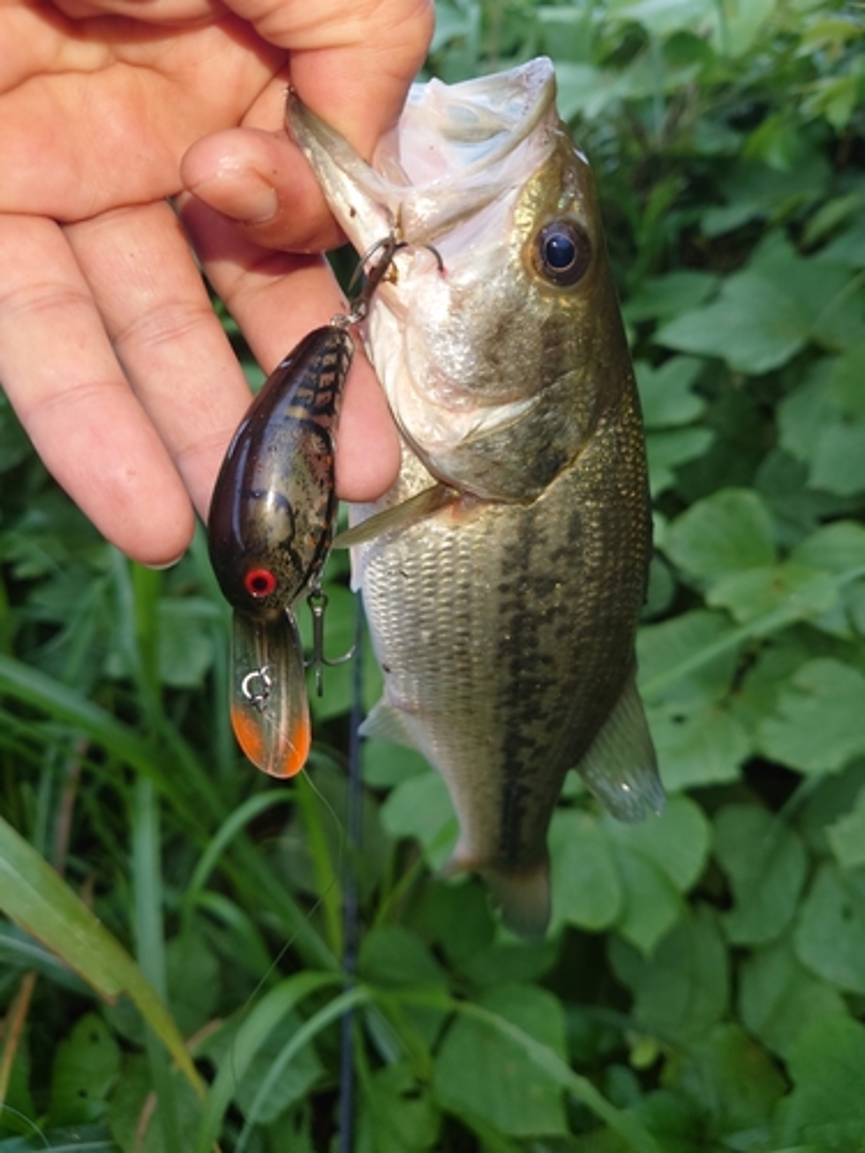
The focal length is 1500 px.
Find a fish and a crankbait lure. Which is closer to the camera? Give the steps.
Fish: pixel (501, 473), depth ~ 27.5 cm
Crankbait lure: pixel (282, 533), depth ~ 23.5 cm
Depths: 23.5 < 27.5
Answer: crankbait lure
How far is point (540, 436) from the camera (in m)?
0.274
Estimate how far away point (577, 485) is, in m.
0.277
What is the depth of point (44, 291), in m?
0.286
